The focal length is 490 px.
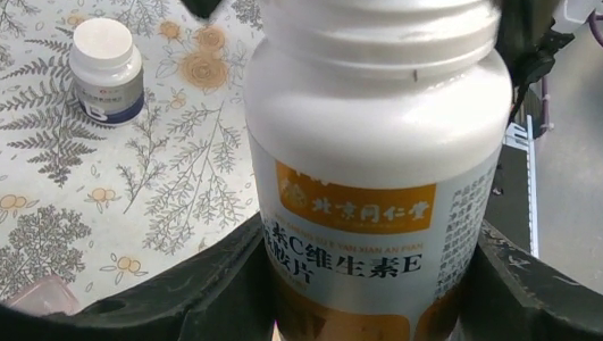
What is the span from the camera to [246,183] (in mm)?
450

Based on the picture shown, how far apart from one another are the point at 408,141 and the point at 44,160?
412 millimetres

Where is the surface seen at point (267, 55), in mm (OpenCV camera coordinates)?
(-5, -18, 78)

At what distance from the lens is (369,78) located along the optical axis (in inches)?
2.67

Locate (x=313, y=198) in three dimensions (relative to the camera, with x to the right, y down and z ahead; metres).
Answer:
(0.002, 0.004, 0.080)

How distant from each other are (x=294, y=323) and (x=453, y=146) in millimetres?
60

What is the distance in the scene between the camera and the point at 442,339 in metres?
0.111

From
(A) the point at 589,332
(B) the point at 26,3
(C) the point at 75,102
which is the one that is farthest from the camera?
(B) the point at 26,3

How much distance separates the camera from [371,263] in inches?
3.38

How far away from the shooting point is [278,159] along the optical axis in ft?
0.263

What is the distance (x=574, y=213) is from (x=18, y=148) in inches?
21.45

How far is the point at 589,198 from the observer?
0.534m

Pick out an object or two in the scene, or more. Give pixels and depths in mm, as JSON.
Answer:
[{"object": "orange label", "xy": [373, 208], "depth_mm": 77}]

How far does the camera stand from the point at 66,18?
1.586 ft

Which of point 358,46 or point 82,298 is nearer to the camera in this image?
point 358,46

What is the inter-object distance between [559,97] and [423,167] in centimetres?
62.4

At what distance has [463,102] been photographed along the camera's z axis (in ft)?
0.230

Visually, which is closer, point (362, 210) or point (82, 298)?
point (362, 210)
